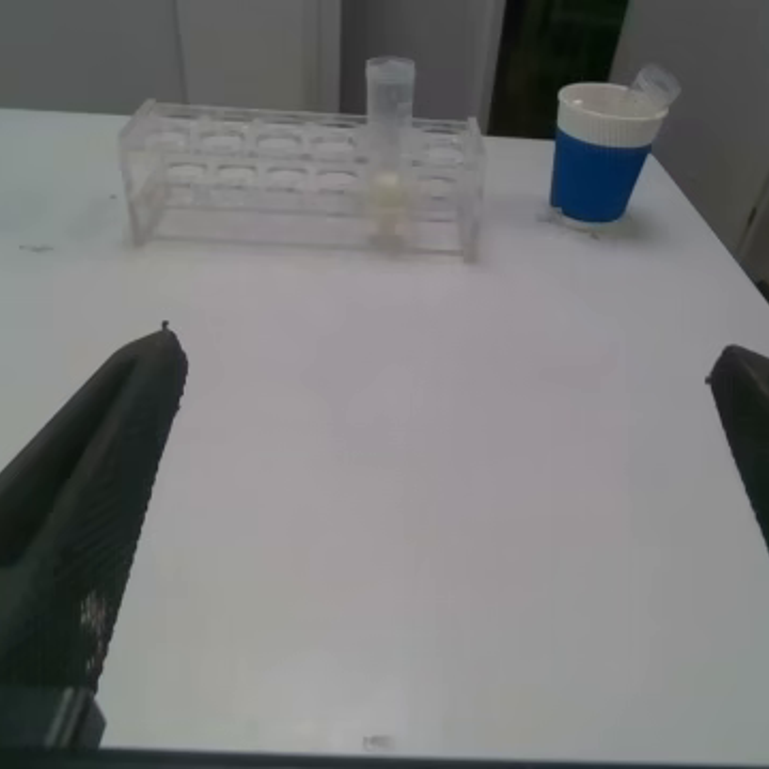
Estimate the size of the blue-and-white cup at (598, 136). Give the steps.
Physical size ≈ 10.1 cm
Endpoints: (564, 216), (620, 87)
Size in pixels = √((620 - 564)² + (216 - 87)²) = 141 px
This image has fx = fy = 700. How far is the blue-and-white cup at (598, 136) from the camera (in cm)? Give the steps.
Depth = focal length · physical size / size in pixels = 700 · 10.1 / 141 = 50.1 cm
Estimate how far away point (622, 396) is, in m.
0.385
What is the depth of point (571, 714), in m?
0.249
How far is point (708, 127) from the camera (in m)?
1.516
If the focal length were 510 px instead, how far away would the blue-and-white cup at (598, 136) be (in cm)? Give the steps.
Depth = focal length · physical size / size in pixels = 510 · 10.1 / 141 = 36.5 cm
